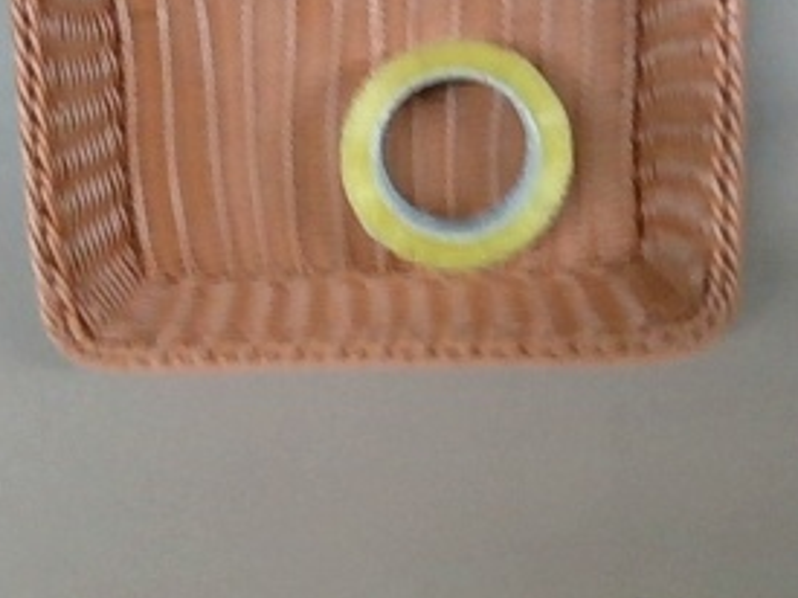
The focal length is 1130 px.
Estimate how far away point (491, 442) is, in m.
0.63
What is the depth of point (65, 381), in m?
0.63
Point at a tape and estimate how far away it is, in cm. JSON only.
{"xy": [445, 242], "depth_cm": 58.2}
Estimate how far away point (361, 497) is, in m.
0.64
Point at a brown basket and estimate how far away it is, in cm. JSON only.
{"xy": [207, 7], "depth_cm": 59.4}
